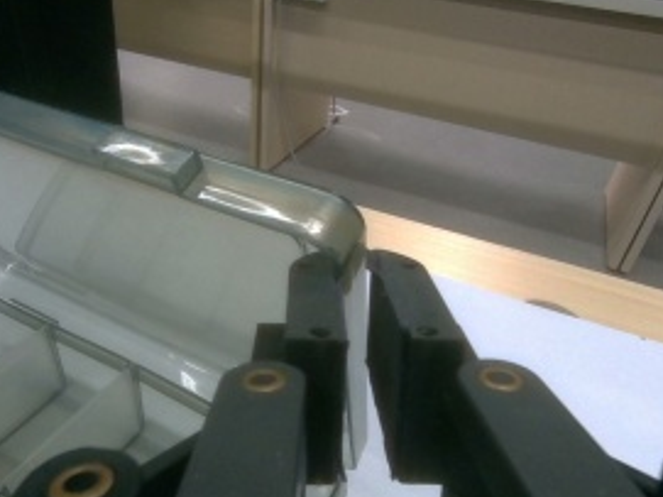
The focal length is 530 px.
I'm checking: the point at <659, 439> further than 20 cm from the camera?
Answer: yes
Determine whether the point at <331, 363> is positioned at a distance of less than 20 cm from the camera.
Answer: yes
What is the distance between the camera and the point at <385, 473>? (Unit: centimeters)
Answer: 23.3
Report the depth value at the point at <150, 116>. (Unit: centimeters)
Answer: 214.2
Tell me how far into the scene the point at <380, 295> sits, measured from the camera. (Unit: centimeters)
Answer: 9.2
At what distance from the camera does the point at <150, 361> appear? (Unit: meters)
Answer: 0.221
